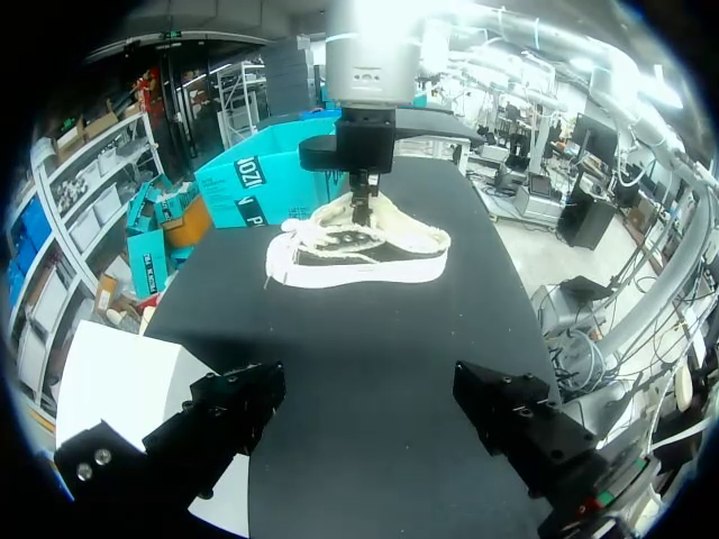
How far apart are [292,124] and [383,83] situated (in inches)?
24.94

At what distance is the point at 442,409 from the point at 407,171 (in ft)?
2.066

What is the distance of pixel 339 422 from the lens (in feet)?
0.732

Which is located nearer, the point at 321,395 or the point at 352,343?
the point at 321,395

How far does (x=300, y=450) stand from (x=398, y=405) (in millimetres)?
121

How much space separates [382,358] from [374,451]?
0.374 ft

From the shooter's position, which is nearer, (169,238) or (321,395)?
(321,395)

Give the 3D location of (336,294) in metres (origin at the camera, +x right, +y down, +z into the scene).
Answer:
(-0.044, 0.025, 0.343)

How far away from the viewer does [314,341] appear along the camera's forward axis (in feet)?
0.960

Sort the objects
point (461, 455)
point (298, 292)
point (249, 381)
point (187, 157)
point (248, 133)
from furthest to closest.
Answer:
1. point (248, 133)
2. point (187, 157)
3. point (298, 292)
4. point (461, 455)
5. point (249, 381)

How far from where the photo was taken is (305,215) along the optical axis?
452 millimetres

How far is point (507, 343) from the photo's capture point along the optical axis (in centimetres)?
27.7

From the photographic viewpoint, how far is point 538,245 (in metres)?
1.530

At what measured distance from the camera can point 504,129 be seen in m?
2.377

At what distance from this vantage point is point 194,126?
2.099 metres

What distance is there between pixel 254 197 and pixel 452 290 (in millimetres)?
408

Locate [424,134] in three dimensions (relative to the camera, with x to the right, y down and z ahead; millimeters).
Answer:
(318, -801, 1124)

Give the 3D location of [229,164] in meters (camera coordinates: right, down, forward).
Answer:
(-0.266, -0.219, 0.365)

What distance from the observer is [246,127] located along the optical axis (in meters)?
2.687

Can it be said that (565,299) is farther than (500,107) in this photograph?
No

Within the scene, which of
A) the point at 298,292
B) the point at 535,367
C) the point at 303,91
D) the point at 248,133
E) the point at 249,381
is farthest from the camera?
the point at 248,133

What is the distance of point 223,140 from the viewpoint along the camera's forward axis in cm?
262.2

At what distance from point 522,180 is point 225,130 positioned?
152.93 inches
